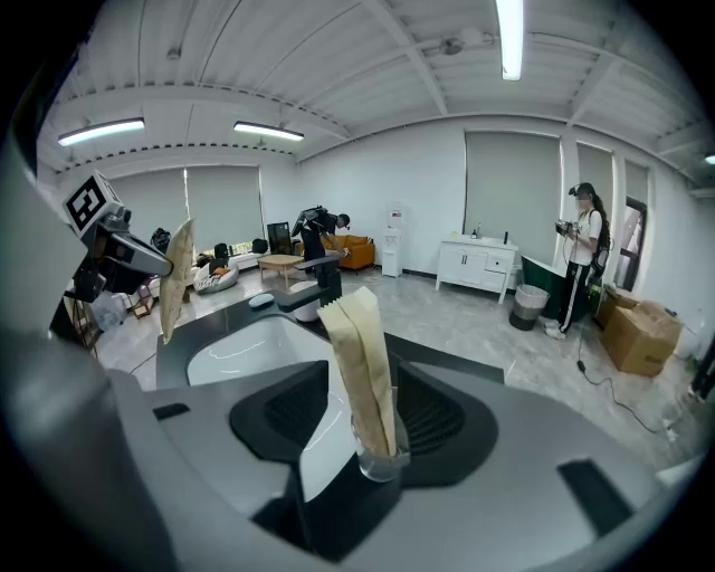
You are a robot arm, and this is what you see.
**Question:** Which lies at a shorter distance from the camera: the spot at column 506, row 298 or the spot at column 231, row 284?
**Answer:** The spot at column 506, row 298

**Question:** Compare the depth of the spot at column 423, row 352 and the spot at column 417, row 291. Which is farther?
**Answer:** The spot at column 417, row 291

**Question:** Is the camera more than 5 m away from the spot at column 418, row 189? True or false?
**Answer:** False

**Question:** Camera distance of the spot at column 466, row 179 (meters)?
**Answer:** Around 2.16 m

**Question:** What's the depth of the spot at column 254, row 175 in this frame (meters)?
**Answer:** Around 3.34 m

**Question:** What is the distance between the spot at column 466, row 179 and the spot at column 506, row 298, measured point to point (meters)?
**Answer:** Around 1.92 m

